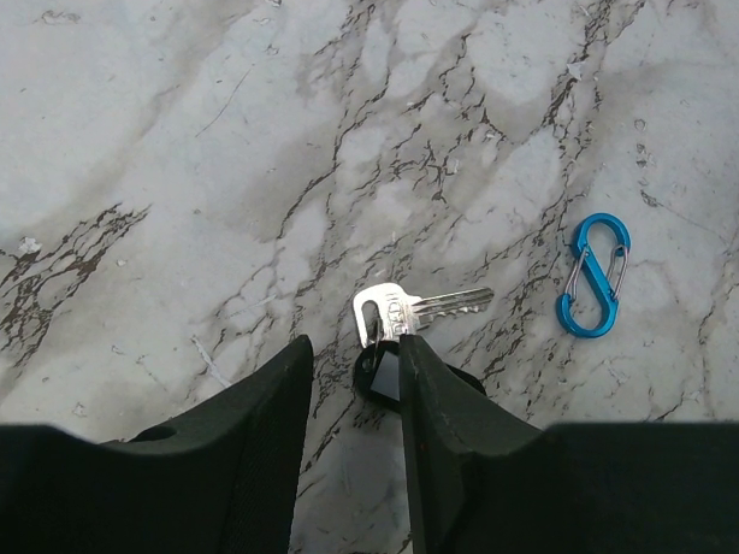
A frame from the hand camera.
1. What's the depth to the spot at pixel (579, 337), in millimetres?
About 177mm.
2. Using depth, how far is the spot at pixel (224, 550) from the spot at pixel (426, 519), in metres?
About 0.030m.
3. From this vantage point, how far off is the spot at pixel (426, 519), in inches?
About 2.9in.
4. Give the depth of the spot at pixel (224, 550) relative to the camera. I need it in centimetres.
About 6.6cm.
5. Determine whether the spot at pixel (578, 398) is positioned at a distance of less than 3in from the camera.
No.
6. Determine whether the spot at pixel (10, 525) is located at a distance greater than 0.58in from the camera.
Yes.
